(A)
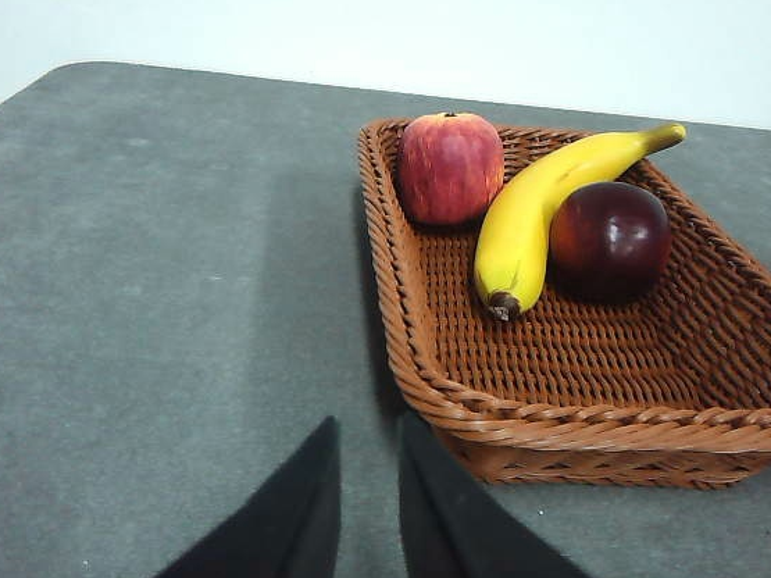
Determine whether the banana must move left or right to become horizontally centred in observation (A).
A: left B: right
A
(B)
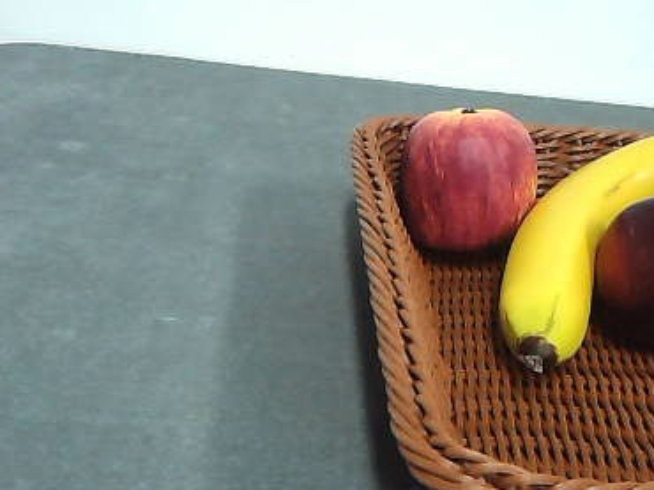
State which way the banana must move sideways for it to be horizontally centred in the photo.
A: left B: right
A
